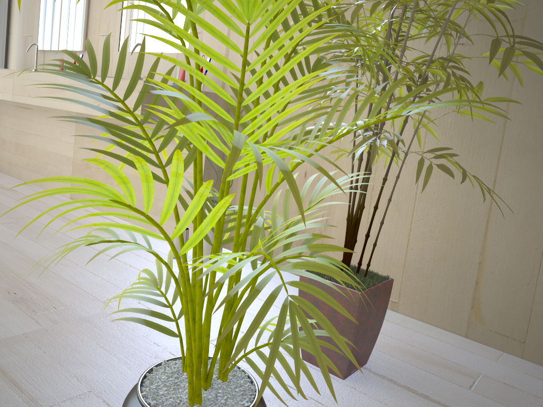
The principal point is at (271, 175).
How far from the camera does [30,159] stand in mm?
3407

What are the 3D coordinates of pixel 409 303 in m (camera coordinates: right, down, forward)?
(0.53, 0.49, 1.81)

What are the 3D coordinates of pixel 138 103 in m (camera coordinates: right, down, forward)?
(-0.23, -0.12, 0.81)

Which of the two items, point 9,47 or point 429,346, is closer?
point 429,346

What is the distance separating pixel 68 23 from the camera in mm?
3267

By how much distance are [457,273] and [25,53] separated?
11.7 ft

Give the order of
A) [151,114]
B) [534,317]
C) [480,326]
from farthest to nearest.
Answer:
[480,326], [534,317], [151,114]

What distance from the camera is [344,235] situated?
6.49 ft

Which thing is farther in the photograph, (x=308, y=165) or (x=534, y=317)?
(x=308, y=165)

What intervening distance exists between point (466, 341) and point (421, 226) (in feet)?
1.40

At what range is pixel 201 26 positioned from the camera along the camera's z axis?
0.55 metres

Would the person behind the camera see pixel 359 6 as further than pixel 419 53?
No

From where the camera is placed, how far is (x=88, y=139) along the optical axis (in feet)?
9.62

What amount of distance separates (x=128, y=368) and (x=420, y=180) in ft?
3.90

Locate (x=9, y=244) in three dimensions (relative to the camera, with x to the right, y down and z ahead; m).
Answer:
(-1.14, 0.30, 2.05)

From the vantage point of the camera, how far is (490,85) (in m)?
1.62

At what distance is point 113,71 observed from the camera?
2.99 m

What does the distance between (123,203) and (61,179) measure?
0.10m

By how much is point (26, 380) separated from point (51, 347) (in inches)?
6.3

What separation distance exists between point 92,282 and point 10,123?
2.41 metres

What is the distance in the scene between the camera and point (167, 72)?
848 mm

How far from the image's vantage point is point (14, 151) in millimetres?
3568

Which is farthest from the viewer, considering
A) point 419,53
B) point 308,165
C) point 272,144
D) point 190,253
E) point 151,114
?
point 190,253
